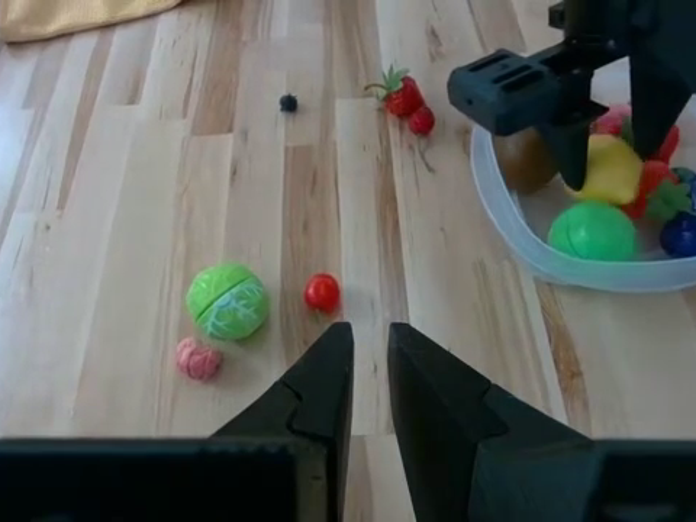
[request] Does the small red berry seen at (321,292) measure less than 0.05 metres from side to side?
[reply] yes
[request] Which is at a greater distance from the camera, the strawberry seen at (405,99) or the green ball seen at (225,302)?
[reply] strawberry
